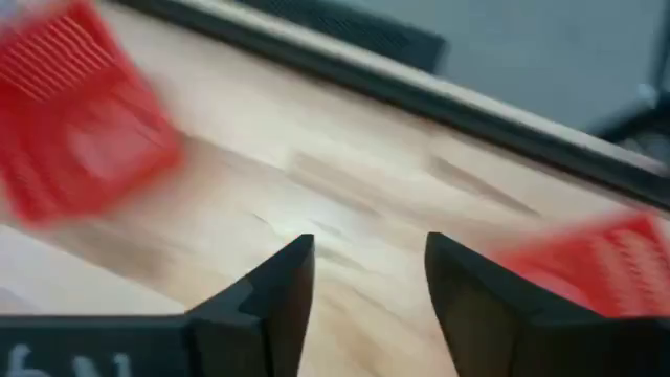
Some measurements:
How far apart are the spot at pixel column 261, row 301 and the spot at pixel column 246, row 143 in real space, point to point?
Approximately 27.8 cm.
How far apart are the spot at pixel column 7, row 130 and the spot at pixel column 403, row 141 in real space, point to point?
Approximately 33.8 cm.
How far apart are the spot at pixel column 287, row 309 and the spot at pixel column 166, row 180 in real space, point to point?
Approximately 27.9 cm.
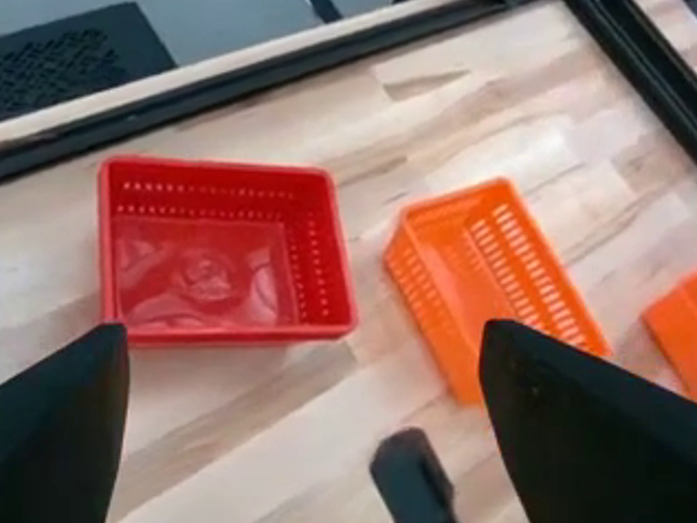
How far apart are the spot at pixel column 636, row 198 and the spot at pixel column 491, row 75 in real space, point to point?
Approximately 18.4 cm.
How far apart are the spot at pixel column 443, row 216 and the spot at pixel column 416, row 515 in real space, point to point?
Approximately 30.4 cm.
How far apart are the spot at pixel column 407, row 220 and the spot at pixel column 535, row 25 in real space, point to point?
Approximately 37.2 cm.
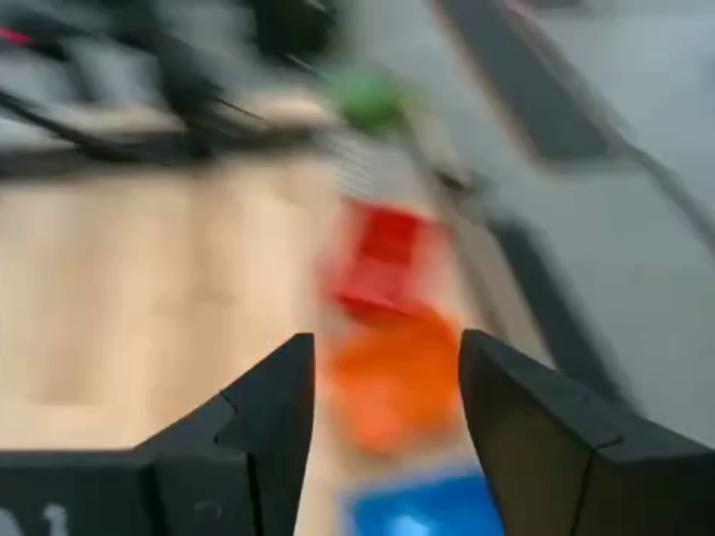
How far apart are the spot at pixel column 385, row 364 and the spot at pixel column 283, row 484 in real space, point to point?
Approximately 52.2 cm.
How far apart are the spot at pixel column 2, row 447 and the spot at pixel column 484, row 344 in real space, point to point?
Approximately 56.9 cm.
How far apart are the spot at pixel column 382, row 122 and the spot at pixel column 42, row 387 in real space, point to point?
Approximately 58.6 cm.
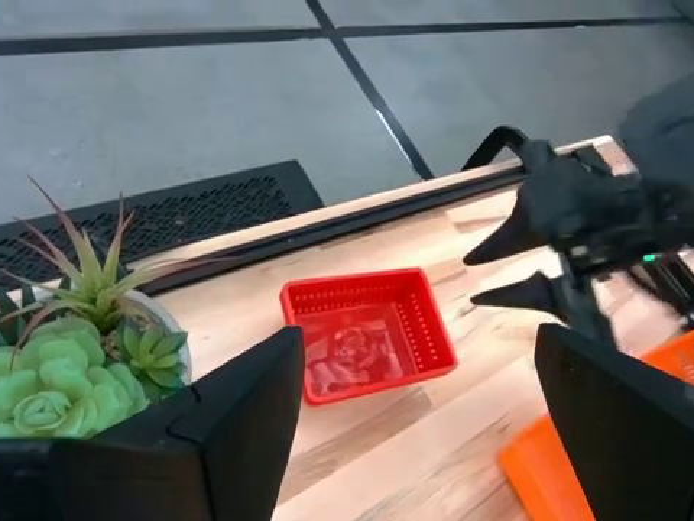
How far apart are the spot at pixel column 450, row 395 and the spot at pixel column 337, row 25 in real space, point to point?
Approximately 221.8 cm.
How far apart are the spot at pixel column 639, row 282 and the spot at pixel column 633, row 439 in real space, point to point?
Approximately 78.1 cm.
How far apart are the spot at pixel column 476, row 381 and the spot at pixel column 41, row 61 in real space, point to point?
Approximately 176.1 cm.
